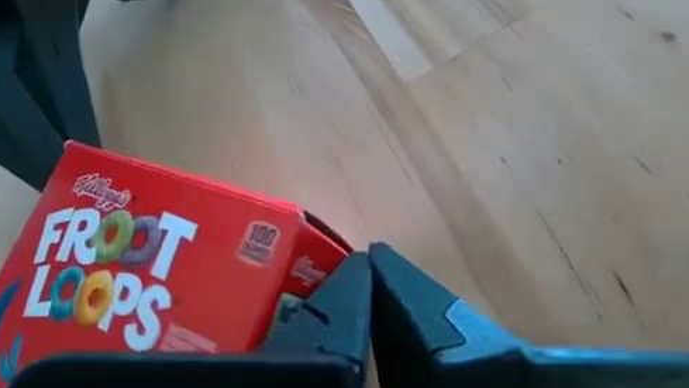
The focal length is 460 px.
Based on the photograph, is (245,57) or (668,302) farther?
(245,57)

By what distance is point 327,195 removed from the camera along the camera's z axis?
13.2 centimetres

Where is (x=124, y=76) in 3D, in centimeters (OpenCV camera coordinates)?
(-9.6, -5.1, 19.3)

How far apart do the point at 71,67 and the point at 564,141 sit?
0.131m

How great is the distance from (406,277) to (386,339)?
0.47 inches

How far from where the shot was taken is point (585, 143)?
0.110 m

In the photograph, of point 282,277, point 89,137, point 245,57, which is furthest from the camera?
point 245,57

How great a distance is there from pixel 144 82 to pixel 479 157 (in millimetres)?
140

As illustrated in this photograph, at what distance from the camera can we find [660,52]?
112 mm

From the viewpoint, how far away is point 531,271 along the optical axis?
10.5 cm

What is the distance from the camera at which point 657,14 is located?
115 mm

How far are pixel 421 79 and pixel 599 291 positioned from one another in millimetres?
71

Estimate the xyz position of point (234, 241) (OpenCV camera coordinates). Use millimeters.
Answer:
(-21, 9, 86)

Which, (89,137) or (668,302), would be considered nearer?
(668,302)

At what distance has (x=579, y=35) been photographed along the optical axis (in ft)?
0.395

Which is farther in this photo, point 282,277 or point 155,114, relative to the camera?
point 155,114

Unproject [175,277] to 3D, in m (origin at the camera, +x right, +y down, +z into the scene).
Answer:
(-0.033, 0.016, 0.088)

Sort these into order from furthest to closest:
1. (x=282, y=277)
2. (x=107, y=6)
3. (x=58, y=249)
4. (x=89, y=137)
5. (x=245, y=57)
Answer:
(x=107, y=6) → (x=245, y=57) → (x=89, y=137) → (x=58, y=249) → (x=282, y=277)

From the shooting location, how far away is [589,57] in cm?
11.8

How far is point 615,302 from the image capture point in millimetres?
97

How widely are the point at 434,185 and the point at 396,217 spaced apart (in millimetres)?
13

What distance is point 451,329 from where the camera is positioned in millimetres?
67

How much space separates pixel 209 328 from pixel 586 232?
8.2 cm
